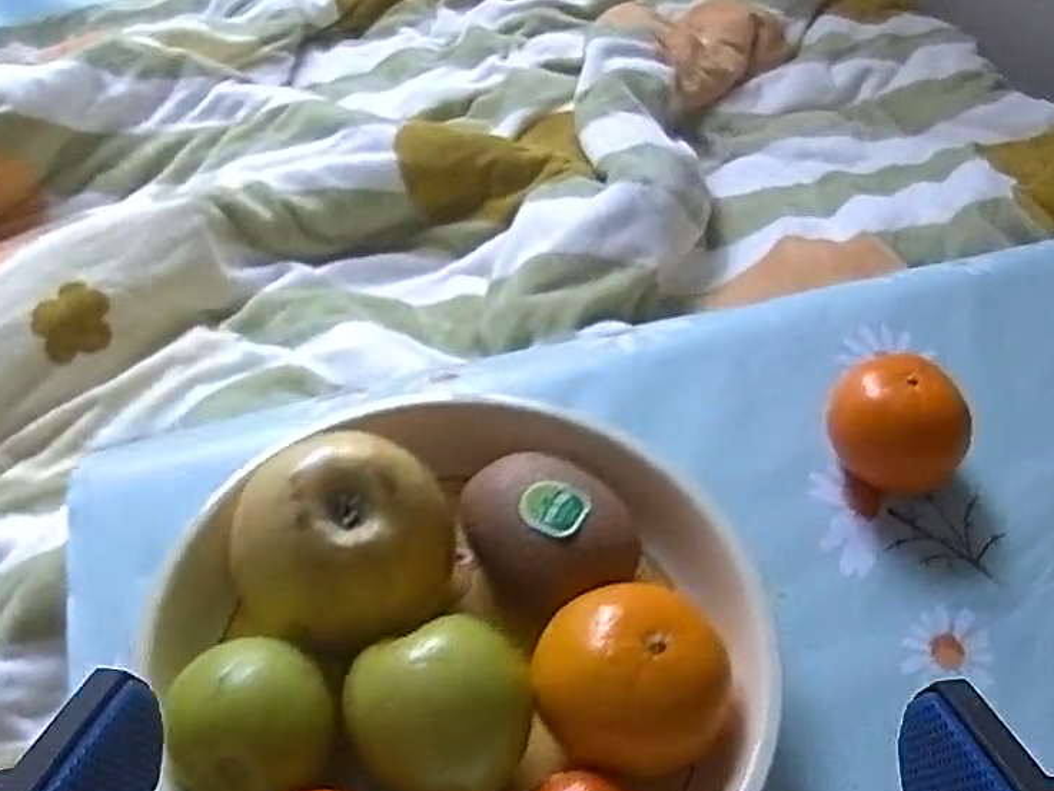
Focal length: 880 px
Find the distance between the small green fruit near (250, 705) and the camera.

8.8 inches

Does the width of the orange near (631, 674) exceed 5 inches?

no

Tell me which of the orange near (631, 674) and the kiwi near (544, 531) sits nearer to the lens.

the orange

